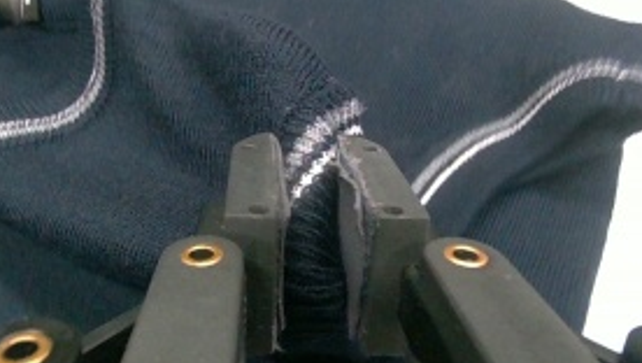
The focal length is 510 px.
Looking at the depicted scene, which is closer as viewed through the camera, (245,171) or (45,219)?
(245,171)

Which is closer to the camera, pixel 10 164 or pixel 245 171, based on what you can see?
pixel 245 171

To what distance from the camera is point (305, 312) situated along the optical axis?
9.8 cm

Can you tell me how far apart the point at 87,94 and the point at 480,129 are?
0.14m

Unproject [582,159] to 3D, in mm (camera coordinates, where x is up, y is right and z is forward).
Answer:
(8, 90, 186)

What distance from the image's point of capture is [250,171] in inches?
3.63

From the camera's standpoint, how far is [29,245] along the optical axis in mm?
145

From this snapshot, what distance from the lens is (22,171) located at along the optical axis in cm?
14.9

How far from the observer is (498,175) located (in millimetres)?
176

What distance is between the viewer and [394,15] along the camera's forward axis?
0.775 ft

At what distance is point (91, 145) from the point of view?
6.29 inches

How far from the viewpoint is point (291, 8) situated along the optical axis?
0.806ft

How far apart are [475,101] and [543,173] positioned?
3.7 cm

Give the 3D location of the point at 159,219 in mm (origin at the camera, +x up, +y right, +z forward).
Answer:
(-11, -45, 137)

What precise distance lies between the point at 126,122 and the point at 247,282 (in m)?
0.11

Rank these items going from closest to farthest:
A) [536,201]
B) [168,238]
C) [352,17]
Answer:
[168,238], [536,201], [352,17]

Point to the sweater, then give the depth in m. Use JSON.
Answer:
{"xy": [422, 15], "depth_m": 0.233}
